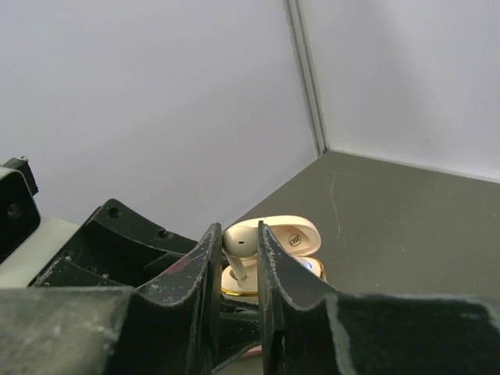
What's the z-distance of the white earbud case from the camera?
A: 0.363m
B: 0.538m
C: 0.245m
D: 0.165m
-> D
